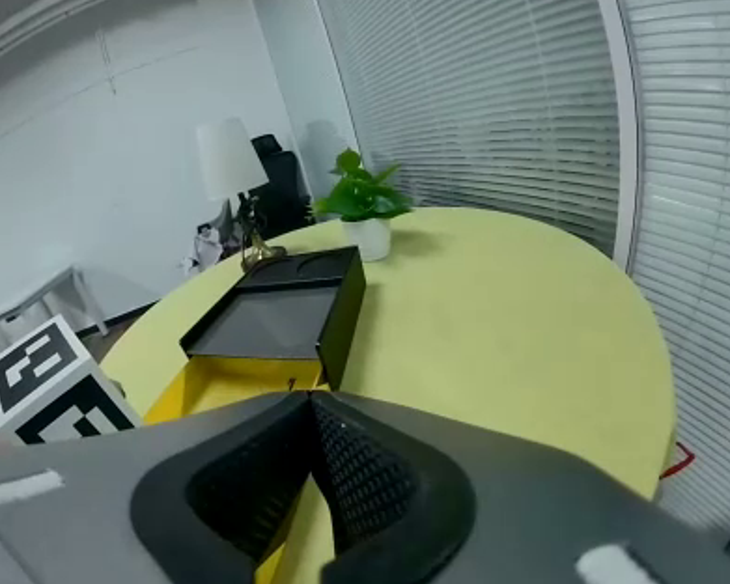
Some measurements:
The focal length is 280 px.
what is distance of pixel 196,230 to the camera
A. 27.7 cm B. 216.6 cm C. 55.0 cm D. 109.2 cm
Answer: B
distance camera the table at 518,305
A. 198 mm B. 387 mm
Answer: B
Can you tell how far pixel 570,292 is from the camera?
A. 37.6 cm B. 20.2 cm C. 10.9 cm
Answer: A
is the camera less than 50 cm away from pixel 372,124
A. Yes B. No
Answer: B
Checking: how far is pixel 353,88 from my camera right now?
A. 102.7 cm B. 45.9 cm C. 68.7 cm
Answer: A
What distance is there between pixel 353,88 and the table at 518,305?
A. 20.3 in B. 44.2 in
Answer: B
